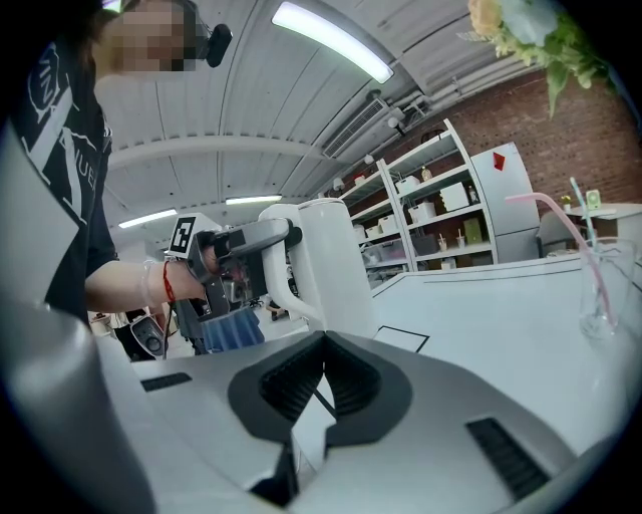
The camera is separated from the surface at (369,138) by 196.7 cm.
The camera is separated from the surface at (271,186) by 325.5 cm.
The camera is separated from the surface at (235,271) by 20.3 cm.
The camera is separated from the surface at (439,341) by 17.4 cm.
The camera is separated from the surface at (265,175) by 276.6 cm.
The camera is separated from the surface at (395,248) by 192.9 cm.
